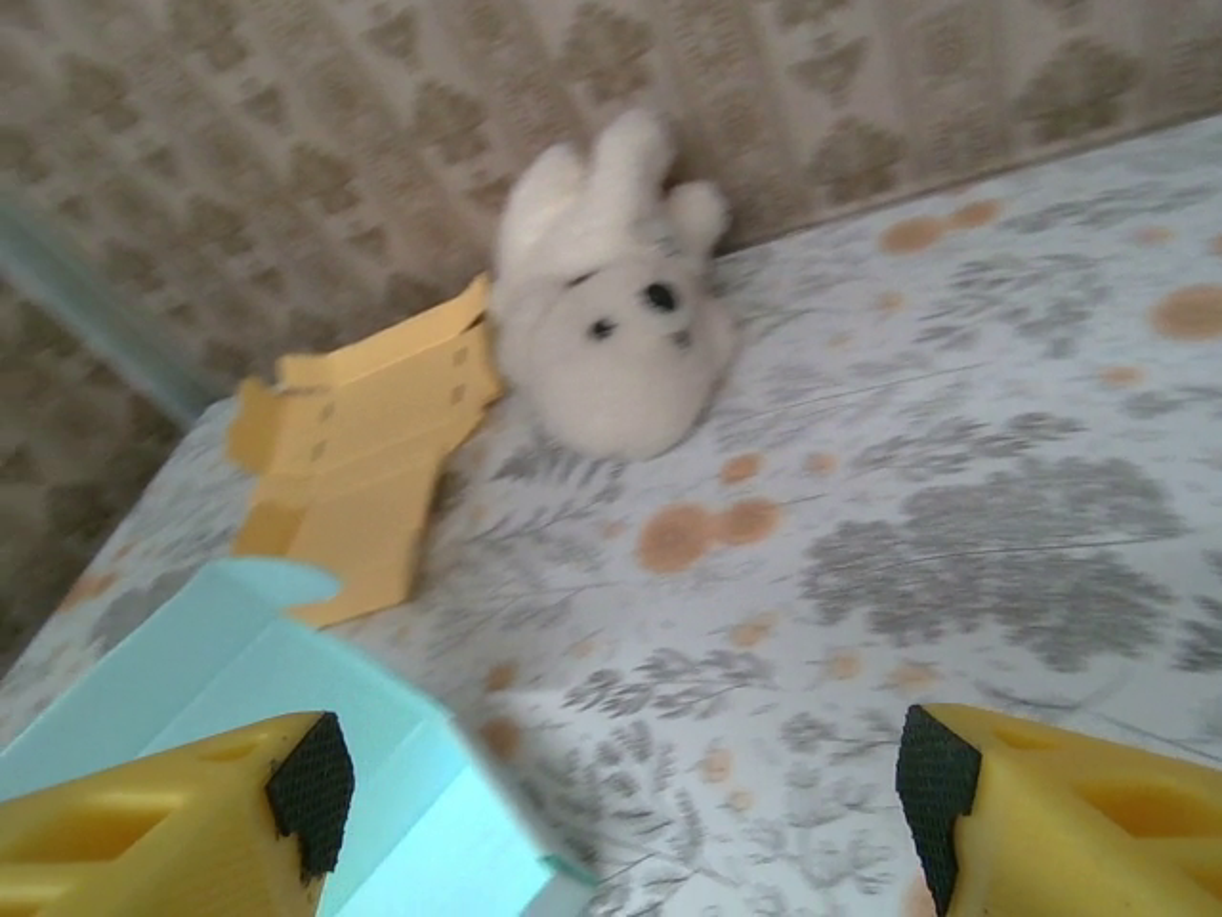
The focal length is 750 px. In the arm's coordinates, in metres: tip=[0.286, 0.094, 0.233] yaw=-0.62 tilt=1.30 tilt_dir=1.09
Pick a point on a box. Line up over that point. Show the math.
Box: pixel (230, 669)
Spot straight below the gripper: below the picture
Gap right in the picture ≈ -0.189 m
Gap up in the picture ≈ 0.102 m
Picture right, in the arm's axes = (cos(yaw), sin(yaw)) = (cos(-0.62), sin(-0.62)) = (0.814, -0.581)
Picture up, in the arm's axes = (-sin(yaw), cos(yaw)) = (0.581, 0.814)
Move = gap right × picture right + gap up × picture up = -0.189 × (0.814, -0.581) + 0.102 × (0.581, 0.814) = (-0.095, 0.193) m
Target = tip + move = (0.286, 0.094) + (-0.095, 0.193) = (0.191, 0.287) m
Length of the move = √((-0.095)² + 0.193²) = 0.215 m
Already lined up (within 0.02 m)? 0.215 ≥ 0.02, so no
